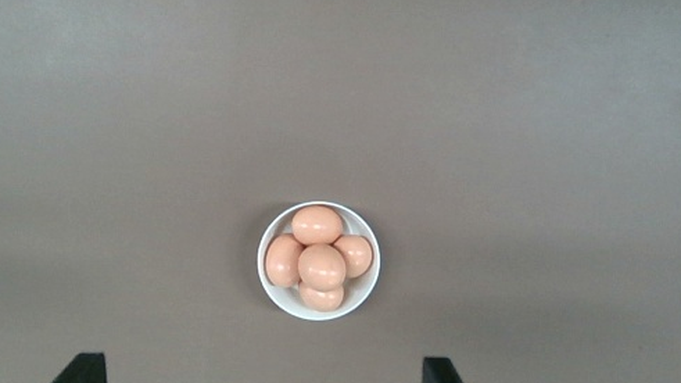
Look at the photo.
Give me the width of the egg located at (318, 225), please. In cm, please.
About 4.9 centimetres

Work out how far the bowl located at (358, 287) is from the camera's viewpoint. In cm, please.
About 53.8 centimetres

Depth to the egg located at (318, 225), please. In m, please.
About 0.521 metres

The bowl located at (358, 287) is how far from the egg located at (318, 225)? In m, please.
About 0.078 metres

